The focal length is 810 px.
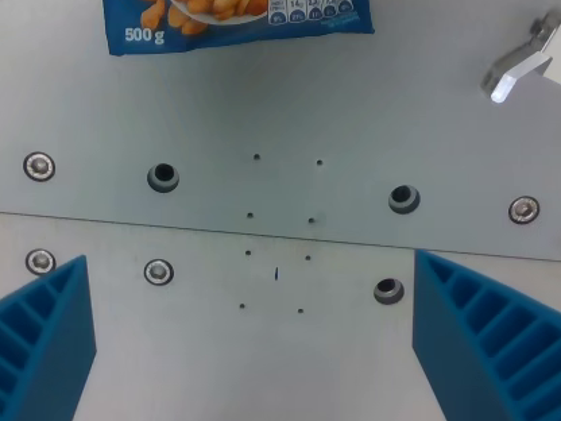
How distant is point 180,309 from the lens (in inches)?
23.29

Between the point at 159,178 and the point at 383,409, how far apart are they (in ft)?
0.849

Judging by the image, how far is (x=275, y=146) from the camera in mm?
537

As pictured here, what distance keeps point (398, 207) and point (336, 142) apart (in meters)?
0.066

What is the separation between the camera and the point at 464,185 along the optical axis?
558mm

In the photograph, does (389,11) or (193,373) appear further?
(193,373)

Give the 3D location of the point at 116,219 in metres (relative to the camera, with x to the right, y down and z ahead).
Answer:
(-0.113, 0.006, 0.556)

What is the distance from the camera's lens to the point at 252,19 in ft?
1.547

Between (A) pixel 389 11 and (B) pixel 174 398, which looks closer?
(A) pixel 389 11

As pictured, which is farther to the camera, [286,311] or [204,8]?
[286,311]

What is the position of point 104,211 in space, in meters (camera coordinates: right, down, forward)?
(-0.120, 0.000, 0.552)

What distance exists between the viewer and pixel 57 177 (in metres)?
0.539

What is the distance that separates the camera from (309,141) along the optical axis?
53.7 cm

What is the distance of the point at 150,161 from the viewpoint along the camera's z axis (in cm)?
53.8

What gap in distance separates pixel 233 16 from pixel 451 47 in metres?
0.140

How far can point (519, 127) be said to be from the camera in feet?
1.776

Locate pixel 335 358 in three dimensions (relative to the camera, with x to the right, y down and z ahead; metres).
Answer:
(0.041, 0.112, 0.618)

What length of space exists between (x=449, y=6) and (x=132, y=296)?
291 millimetres

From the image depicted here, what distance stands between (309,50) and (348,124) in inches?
2.22

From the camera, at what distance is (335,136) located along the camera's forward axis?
53.7 cm

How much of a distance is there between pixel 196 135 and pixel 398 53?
13.9 cm
